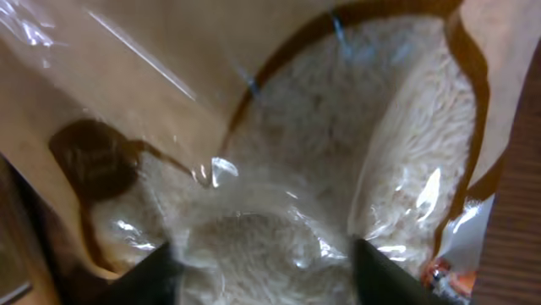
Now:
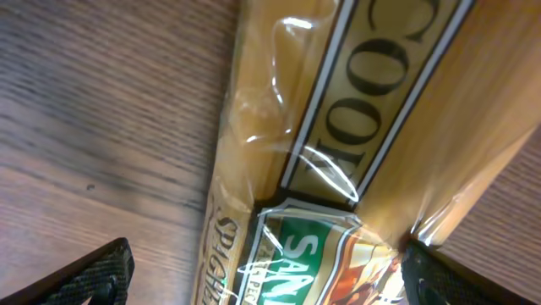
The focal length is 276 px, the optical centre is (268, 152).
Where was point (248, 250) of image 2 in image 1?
out of view
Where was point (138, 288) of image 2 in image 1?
out of view
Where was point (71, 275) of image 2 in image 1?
on the gripper
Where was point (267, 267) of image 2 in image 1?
out of view
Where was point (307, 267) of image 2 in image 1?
out of view
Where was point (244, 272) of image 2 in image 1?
out of view
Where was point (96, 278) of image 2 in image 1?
on the gripper
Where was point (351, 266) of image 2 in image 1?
out of view
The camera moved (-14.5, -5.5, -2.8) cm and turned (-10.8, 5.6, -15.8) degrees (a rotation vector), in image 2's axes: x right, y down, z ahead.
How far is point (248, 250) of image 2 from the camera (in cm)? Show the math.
In image 1: out of view, so can't triangulate
Depth by eye: about 7.9 cm
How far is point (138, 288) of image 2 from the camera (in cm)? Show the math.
In image 1: out of view, so can't triangulate
Depth by eye: about 12.9 cm
